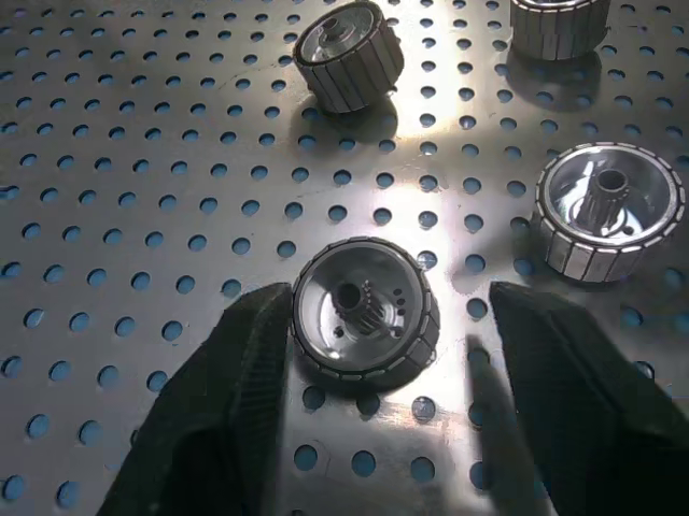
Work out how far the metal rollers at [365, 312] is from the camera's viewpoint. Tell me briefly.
Depth: 10.0 cm.

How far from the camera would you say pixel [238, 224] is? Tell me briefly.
About 14.1 cm from the camera.

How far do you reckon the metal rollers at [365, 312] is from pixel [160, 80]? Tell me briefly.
14.5 cm

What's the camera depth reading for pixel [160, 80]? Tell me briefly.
Looks like 17.7 cm.

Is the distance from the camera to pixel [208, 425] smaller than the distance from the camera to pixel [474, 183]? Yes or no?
yes

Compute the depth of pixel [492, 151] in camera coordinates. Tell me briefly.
14.9 cm from the camera.

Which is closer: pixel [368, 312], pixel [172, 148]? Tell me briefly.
pixel [368, 312]

